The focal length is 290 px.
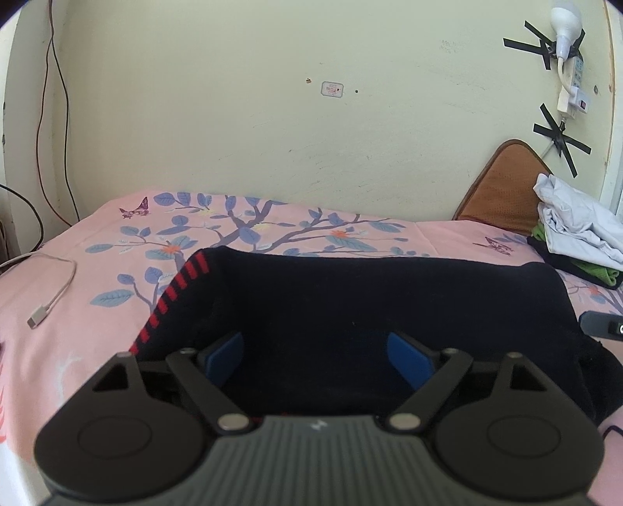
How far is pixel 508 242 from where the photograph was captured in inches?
16.85

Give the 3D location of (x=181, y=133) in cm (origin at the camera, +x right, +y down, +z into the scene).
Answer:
(-22.4, -22.3, 40.3)

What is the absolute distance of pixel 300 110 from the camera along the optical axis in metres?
0.40

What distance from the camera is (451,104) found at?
39.2 centimetres

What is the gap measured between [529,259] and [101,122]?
76.2cm

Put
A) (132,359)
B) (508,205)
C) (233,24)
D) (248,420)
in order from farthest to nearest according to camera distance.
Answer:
1. (508,205)
2. (233,24)
3. (132,359)
4. (248,420)

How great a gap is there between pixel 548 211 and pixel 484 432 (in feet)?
1.60

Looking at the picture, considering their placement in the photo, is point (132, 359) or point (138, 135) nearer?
point (132, 359)

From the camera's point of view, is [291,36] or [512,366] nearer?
[512,366]

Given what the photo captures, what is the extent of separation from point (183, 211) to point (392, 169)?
1.129 ft

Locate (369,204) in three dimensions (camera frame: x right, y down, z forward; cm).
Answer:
(8.6, -10.8, 47.9)

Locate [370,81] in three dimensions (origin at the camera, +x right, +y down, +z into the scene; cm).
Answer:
(8.1, -28.8, 37.7)

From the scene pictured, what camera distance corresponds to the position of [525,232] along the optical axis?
0.48 m

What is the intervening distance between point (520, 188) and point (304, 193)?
1.349 ft

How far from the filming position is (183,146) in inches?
16.29

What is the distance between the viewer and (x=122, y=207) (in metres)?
0.42

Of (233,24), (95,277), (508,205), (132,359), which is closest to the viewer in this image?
(132,359)

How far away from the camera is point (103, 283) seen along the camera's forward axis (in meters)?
0.22

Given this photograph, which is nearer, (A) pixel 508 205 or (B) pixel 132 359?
(B) pixel 132 359

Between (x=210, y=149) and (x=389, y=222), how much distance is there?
1.037 feet

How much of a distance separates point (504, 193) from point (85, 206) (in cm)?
82.2

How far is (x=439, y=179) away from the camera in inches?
18.02

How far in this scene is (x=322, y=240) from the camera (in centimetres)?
36.5
